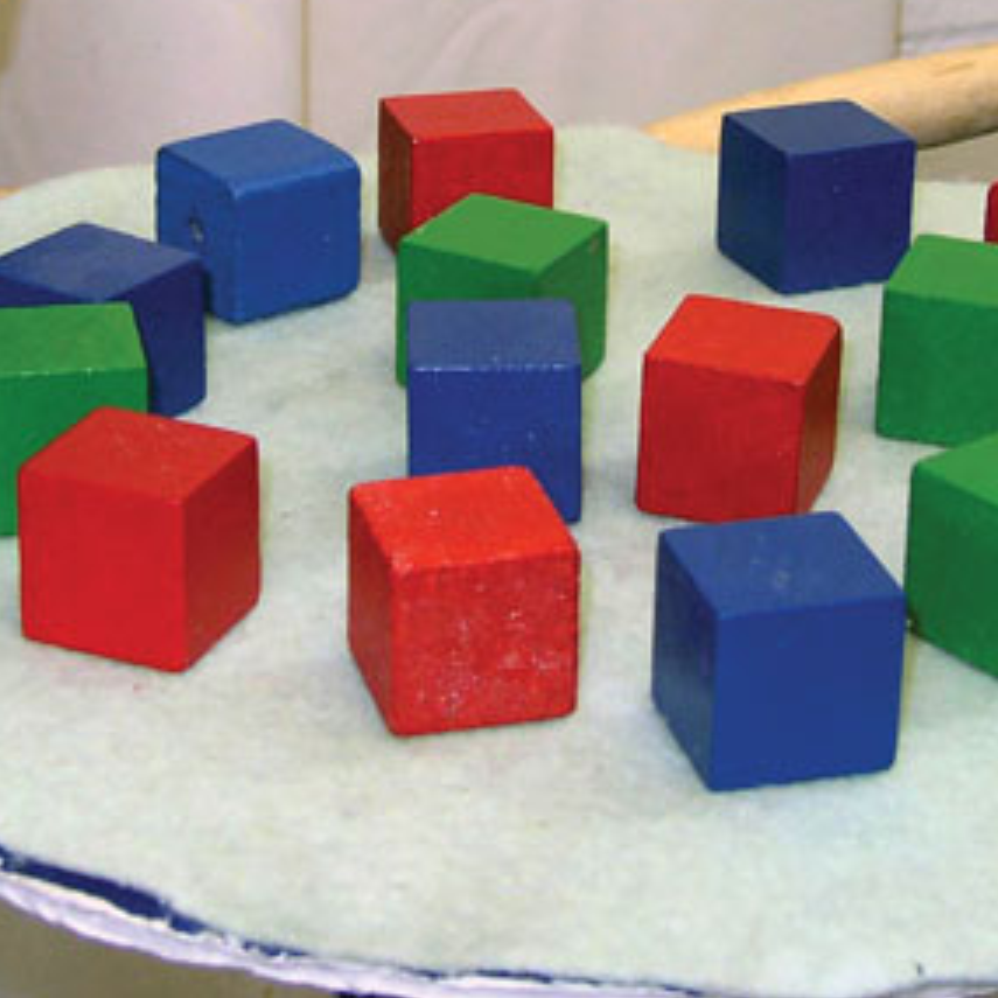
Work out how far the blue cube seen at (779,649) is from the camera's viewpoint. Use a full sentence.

The z-distance from the camera to the blue cube seen at (779,649) is 37.2 cm.

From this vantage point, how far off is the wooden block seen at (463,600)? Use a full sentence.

In this image, the depth of the wooden block seen at (463,600) is roughly 38.1 cm.

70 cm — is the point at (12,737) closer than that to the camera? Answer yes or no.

Yes

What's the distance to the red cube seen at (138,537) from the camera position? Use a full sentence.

From where the picture was taken, the red cube seen at (138,537) is about 39.2 cm away.

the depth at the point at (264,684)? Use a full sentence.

The camera is separated from the point at (264,684) by 40.0 cm.

